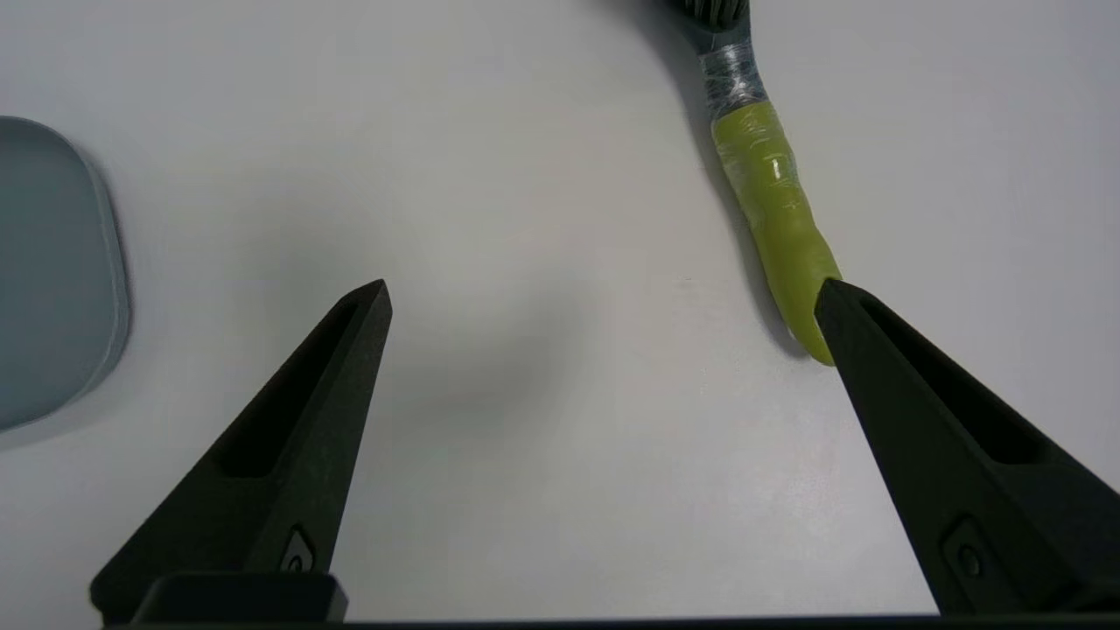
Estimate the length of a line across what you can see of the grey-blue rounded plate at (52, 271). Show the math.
Real size ≈ 11.6 cm
Edge pixels: (66, 139), (66, 404)
Size in the image = 404 - 139 = 265 px
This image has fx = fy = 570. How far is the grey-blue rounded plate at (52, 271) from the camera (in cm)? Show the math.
Distance from the camera = focal length × real size / size in the image = 570 × 11.6 / 265 = 25.0 cm
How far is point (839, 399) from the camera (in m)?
0.24
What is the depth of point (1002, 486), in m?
0.07
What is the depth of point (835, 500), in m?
0.24
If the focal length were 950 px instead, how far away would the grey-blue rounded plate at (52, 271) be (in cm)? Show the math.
Distance from the camera = focal length × real size / size in the image = 950 × 11.6 / 265 = 41.6 cm
